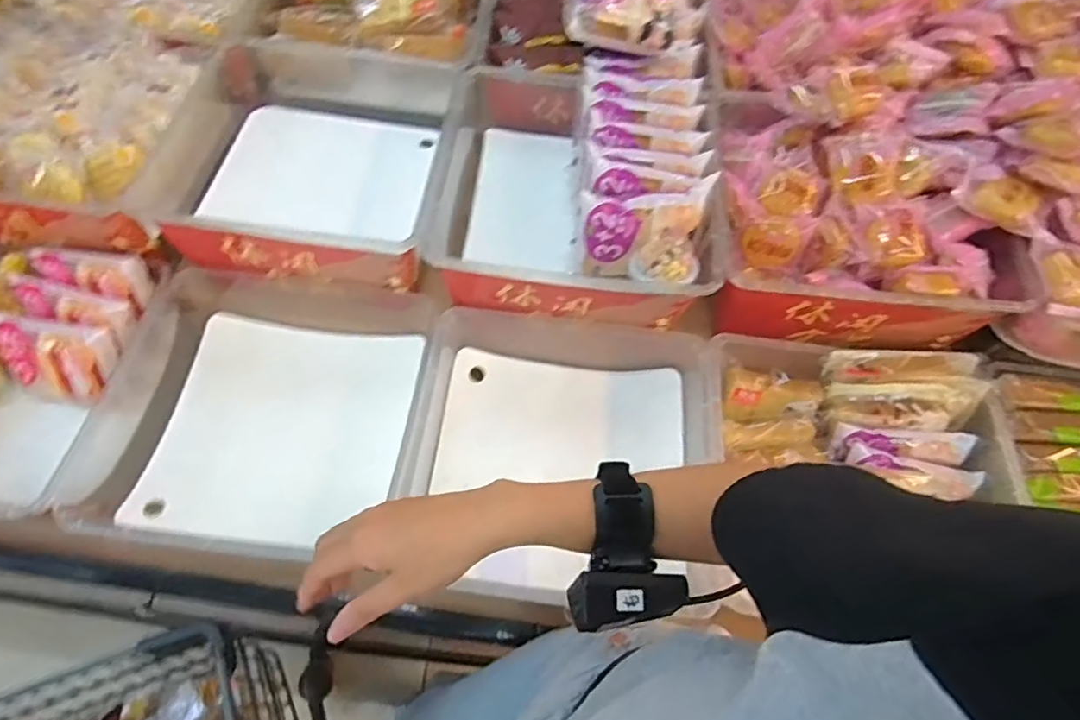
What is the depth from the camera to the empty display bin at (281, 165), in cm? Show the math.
Opposite edges: (165, 144), (443, 180)
True size parallel to the image plane ≈ 34.0 cm
Apparent size = √((443 - 165)² + (180 - 144)²) = 280 px
Focal length ≈ 590 px
Depth = focal length × true size / apparent size = 590 × 34.0 / 280 = 71.6 cm
